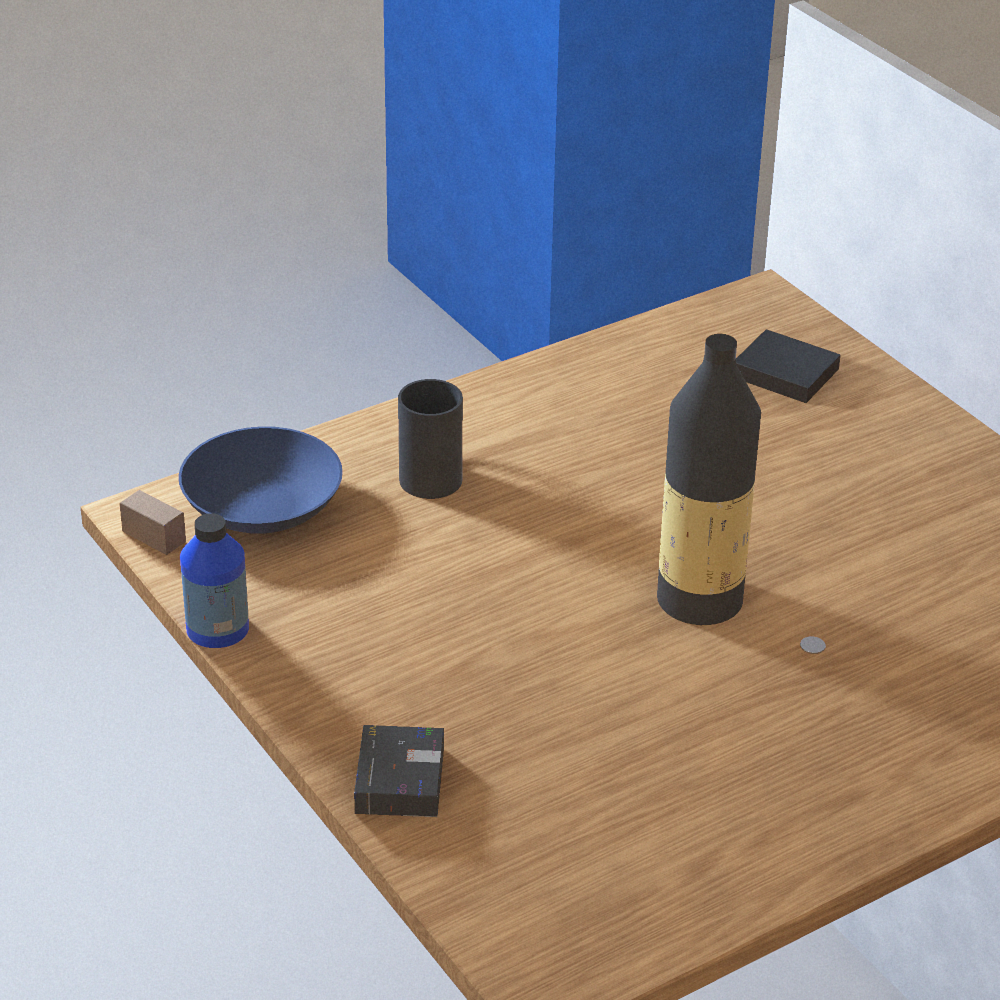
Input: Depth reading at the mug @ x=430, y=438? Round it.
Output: Roughly 8 feet.
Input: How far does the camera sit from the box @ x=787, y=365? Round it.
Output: Roughly 9 feet.
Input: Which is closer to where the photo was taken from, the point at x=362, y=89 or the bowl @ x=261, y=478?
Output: The bowl @ x=261, y=478.
